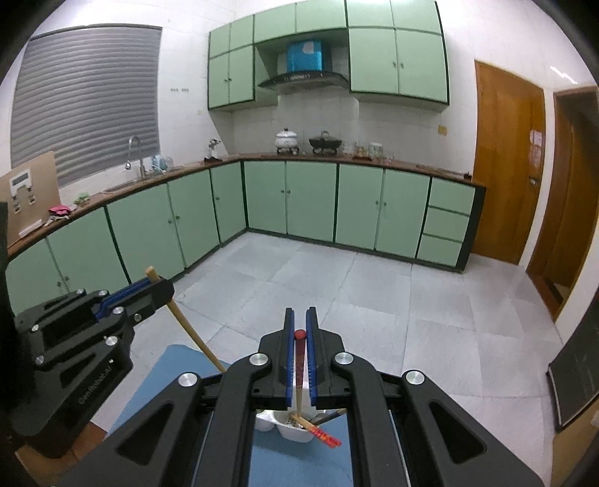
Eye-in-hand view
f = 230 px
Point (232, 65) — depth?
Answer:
5.5 ft.
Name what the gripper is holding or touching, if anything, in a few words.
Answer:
A thin stick with a red top
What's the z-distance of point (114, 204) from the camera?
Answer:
3.4 ft.
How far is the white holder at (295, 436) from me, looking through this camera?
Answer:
1.0 ft.
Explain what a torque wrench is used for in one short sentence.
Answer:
It tightens a bolt or nut to a specific, controlled torque.
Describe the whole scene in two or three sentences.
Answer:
A black gripper with blue-edged jaws is in the foreground, with a white container and some sticks on a blue surface below it. Behind it is a kitchen with light green cabinets, a dark countertop, a sink and a range hood, all above a pale tiled floor. A closed grey blind covers the window on the left, and there are brown wooden doors on the right.
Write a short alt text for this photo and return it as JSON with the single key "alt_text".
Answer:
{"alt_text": "A black gripper holds a thin red-topped stick above a white container in a kitchen with green cabinets."}
